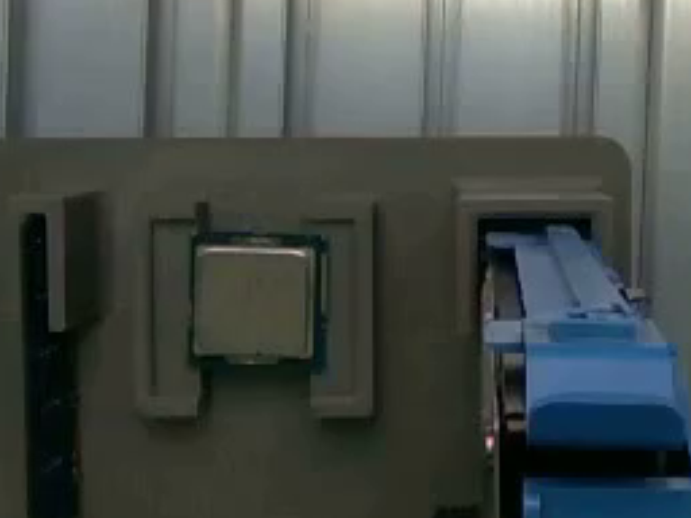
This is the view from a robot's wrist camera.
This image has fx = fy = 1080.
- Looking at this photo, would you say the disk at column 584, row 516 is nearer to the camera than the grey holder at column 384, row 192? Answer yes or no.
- Yes.
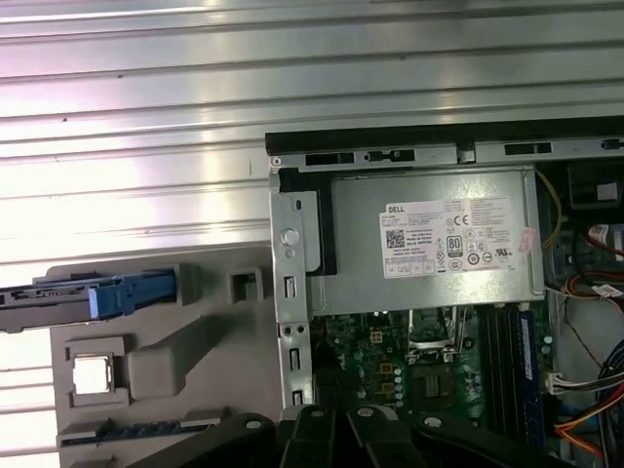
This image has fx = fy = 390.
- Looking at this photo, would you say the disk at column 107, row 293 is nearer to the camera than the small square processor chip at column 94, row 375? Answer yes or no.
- Yes.
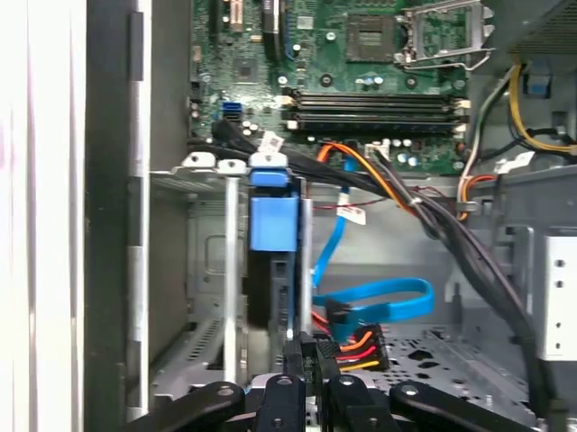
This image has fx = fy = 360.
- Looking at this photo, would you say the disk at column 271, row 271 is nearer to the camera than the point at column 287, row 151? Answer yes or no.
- Yes.
